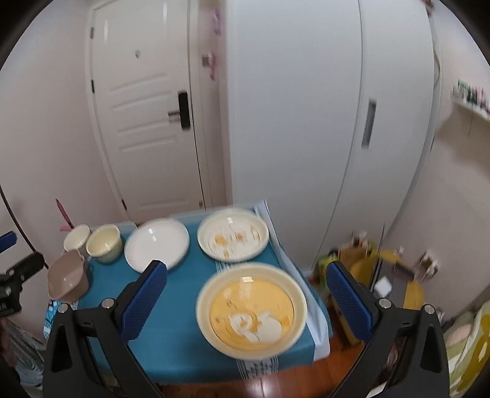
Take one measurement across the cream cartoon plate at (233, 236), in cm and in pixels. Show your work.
Actual span ~ 20.0 cm
Edges: (198, 240), (268, 229)
Span in the image = sqrt((268 - 198)**2 + (240 - 229)**2) = 71 px
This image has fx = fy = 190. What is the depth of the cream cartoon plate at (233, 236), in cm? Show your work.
Depth = focal length * actual span / span in the image = 190 * 20.0 / 71 = 53.5 cm
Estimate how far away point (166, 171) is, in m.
1.430
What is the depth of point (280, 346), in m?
0.278
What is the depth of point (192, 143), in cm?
133.2
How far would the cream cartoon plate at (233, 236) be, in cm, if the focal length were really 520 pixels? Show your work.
Depth = focal length * actual span / span in the image = 520 * 20.0 / 71 = 146.5 cm
